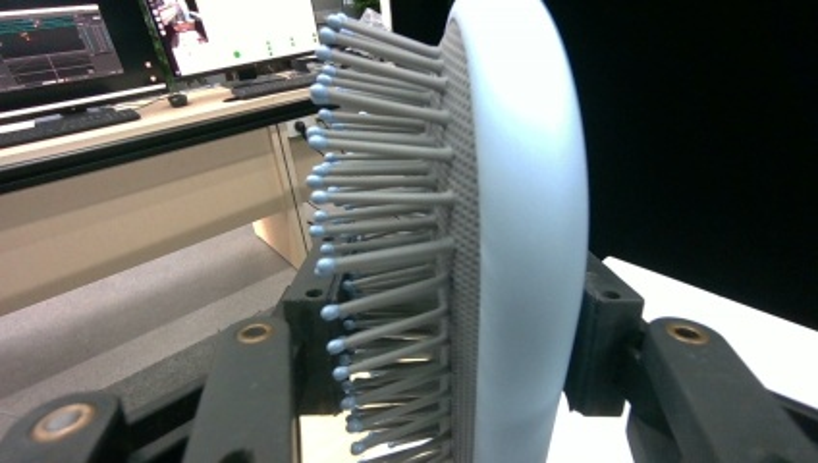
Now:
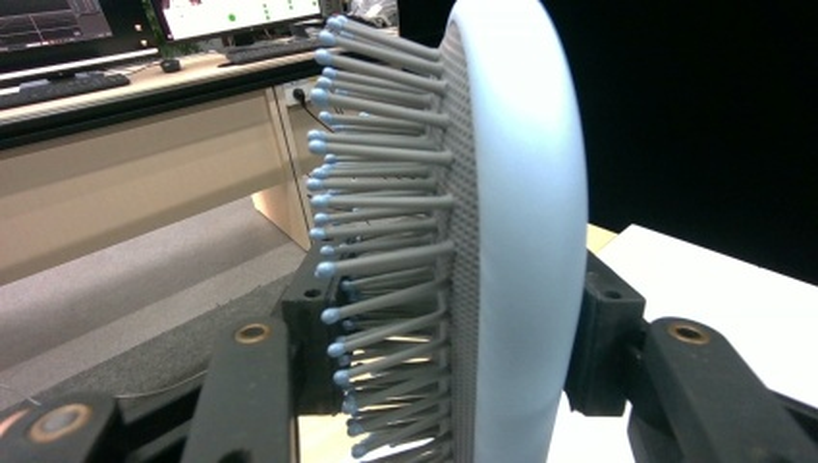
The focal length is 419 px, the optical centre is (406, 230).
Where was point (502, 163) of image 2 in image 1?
moved
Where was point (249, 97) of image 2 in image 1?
[253, 131]
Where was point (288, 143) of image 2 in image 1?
[289, 173]
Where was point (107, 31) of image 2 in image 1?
[118, 69]
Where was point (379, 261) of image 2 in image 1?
moved
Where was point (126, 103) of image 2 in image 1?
[137, 143]
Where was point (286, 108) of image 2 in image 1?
[288, 140]
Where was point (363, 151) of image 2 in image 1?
moved
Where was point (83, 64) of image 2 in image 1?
[96, 99]
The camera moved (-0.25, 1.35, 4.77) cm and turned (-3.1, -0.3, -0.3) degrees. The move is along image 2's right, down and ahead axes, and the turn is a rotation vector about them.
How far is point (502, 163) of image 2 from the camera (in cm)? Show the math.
Same point in image 1: it moved, so can't triangulate
Depth ≈ 6.0 cm
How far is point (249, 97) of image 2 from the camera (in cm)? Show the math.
Same point in image 1: (253, 131)
Lens distortion: small
Corrected for the turn = (253, 131) rotated by (3.1, 0.3, 0.3) degrees = (254, 106)
Shift in y = 106 − 97 = 9 px, too small to triangulate
Depth ≈ 142.0 cm
